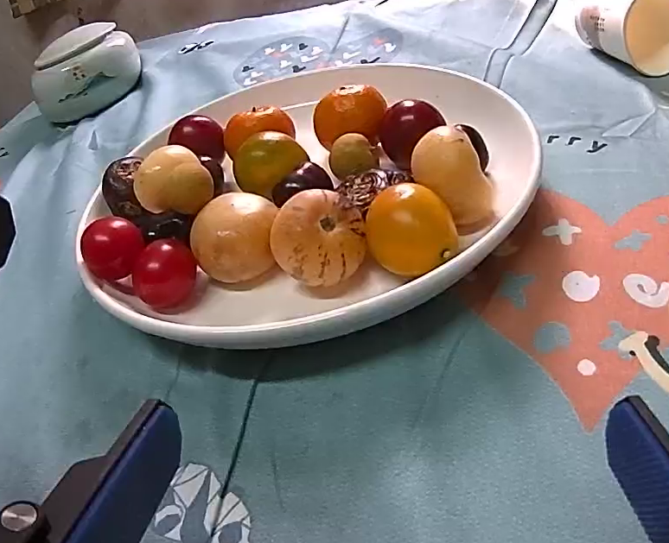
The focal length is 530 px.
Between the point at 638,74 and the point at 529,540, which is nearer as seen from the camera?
the point at 529,540

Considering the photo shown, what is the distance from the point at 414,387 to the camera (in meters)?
0.196

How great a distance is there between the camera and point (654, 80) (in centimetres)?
32.7

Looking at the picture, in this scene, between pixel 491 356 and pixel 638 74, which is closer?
pixel 491 356

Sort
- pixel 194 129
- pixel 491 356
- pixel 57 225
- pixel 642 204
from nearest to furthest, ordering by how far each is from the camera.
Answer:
pixel 491 356 → pixel 642 204 → pixel 194 129 → pixel 57 225

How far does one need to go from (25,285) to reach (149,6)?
1069 mm

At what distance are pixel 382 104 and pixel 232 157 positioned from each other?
0.100 m

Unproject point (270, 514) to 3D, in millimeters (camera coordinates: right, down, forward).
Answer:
(-24, 84, 170)

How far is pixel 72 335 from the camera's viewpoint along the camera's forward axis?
264 millimetres

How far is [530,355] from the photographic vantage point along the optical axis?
0.193m

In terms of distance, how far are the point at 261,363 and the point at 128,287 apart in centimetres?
8.6

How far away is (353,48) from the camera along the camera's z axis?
483mm

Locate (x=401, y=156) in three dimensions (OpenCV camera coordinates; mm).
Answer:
(36, -63, 286)

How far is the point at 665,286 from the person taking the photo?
19.4cm

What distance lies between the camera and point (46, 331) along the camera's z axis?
273mm

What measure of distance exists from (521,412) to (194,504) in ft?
0.406

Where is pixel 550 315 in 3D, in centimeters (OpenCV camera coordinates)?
(8.7, 1.8, 20.4)

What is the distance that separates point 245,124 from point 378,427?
0.208 meters

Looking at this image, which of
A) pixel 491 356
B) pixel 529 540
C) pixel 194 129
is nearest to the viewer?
pixel 529 540

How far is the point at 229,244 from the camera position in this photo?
0.235 m

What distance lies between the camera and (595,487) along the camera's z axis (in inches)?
5.75

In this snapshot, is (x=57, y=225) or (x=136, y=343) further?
(x=57, y=225)

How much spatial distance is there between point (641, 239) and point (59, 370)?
0.295 meters
